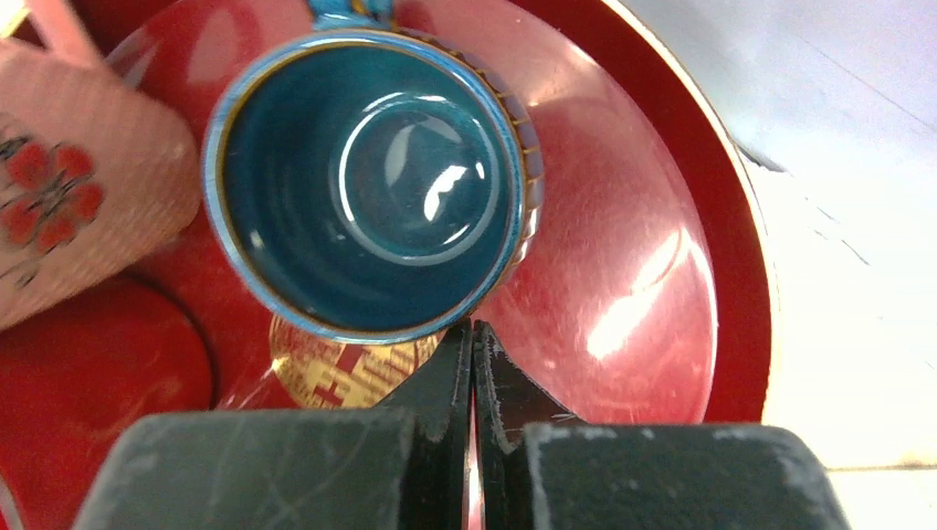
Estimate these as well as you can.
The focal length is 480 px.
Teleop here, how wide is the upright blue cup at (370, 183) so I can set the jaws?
Approx. 3.1in
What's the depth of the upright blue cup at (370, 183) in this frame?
Approx. 6.0in
